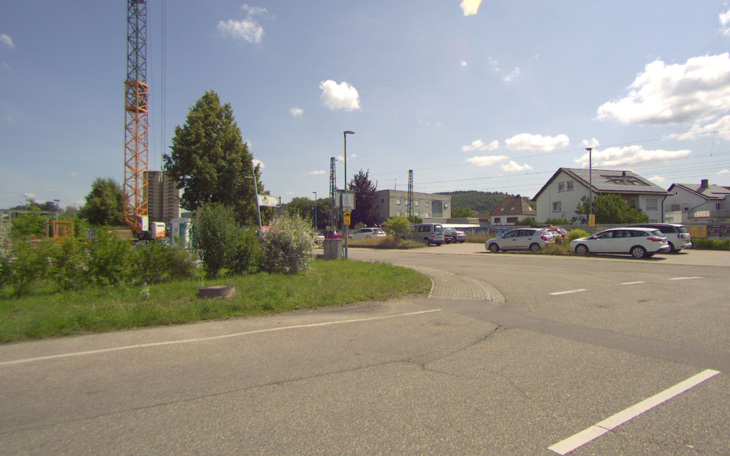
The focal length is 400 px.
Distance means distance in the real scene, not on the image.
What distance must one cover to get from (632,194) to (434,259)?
48.3 m

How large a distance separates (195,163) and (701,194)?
7054 centimetres

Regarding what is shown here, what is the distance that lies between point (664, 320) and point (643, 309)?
103 centimetres

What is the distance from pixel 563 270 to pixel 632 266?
3.61m

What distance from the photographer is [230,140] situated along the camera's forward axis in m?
29.2

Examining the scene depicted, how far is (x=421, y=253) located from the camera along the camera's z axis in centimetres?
2436

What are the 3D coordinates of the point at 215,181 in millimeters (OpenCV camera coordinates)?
(-10654, -3184, 28618)

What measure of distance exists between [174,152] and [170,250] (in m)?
18.4

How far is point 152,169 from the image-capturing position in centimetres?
3899

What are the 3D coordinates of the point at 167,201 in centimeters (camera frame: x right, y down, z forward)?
(-1904, -240, 3881)

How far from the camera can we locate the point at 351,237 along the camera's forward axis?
1471 inches

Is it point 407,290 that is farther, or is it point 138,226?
point 138,226

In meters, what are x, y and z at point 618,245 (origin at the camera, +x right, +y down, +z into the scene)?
(13.08, 0.89, 20.79)

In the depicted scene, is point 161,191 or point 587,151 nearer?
point 587,151

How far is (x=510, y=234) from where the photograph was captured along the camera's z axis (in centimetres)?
2539

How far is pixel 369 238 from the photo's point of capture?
116ft

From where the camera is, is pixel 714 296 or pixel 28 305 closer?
pixel 28 305

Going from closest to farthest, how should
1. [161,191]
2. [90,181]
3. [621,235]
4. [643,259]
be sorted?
[643,259], [621,235], [161,191], [90,181]

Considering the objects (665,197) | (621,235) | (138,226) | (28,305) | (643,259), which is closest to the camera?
(28,305)

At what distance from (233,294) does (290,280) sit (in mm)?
3073

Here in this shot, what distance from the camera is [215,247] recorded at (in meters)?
13.3

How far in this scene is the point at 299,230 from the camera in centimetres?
1523

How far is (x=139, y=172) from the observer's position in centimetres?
3562
